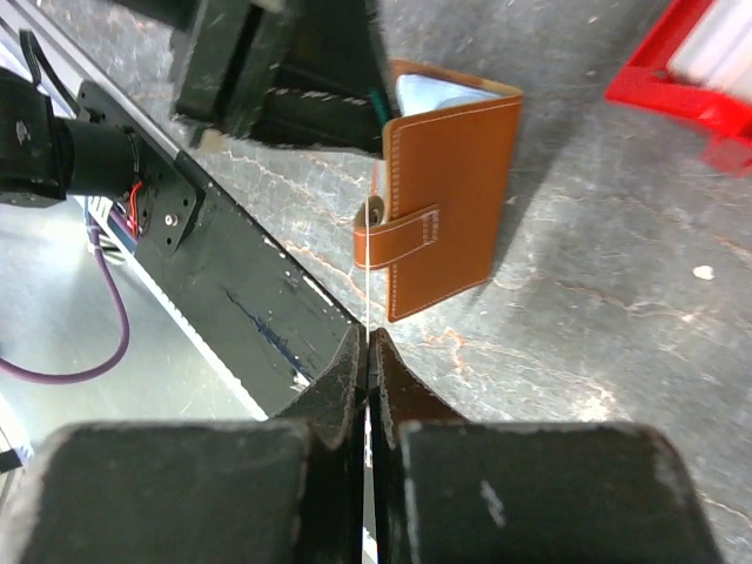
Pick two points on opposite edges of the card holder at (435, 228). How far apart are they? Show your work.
Actual size ≈ 12.4 cm
Opposite edges: (417, 311), (459, 73)
Size in pixels = √((459 − 417)² + (311 − 73)²) = 242 px
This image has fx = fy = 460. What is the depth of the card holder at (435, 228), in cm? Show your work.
Depth = focal length × actual size / size in pixels = 460 × 12.4 / 242 = 23.6 cm
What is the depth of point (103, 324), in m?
0.47
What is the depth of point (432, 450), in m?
0.03
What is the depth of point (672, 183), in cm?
22.0
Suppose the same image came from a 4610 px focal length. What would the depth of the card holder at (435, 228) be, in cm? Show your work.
Depth = focal length × actual size / size in pixels = 4610 × 12.4 / 242 = 236.2 cm
